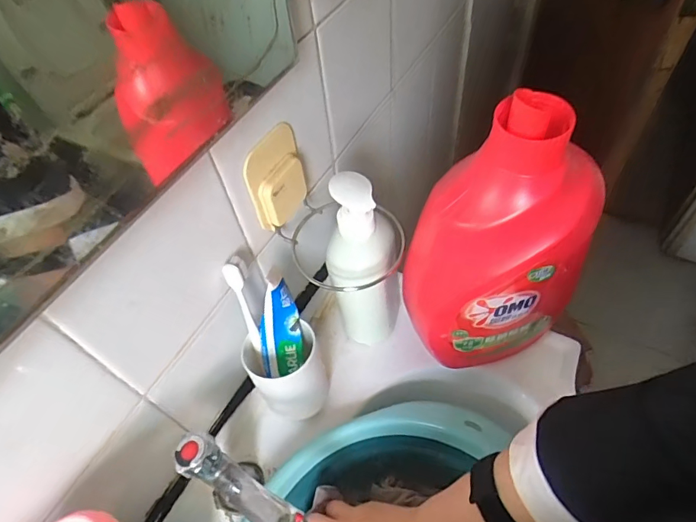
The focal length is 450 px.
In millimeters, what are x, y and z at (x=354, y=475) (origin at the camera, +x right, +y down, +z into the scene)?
(7, 227, 480)

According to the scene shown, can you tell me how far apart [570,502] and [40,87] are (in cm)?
153.1

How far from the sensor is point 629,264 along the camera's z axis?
1.648 metres

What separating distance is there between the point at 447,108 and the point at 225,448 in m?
0.942

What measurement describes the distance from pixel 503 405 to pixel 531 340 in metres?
0.078

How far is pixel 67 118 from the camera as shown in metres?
1.331

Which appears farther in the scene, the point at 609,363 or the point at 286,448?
the point at 609,363

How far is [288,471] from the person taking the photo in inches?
17.66

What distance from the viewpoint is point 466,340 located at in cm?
44.6

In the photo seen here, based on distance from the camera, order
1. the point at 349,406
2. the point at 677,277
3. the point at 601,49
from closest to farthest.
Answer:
1. the point at 349,406
2. the point at 601,49
3. the point at 677,277

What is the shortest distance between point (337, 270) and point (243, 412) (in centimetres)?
19.9

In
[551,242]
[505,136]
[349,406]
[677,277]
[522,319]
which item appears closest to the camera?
[505,136]

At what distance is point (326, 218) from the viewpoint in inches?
22.08

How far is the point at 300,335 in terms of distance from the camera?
1.508ft

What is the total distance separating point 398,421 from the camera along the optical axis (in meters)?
0.469

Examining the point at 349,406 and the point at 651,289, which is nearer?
the point at 349,406

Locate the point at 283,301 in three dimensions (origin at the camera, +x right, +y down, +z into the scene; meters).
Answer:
(-0.061, 0.039, 0.437)

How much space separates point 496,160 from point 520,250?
0.073 meters

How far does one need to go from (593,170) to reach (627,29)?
568 mm

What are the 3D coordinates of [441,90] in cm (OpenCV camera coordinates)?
(22.4, -40.6, 107.6)

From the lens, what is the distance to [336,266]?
444 mm

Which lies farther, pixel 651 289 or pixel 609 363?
pixel 651 289

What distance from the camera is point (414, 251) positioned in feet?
1.404
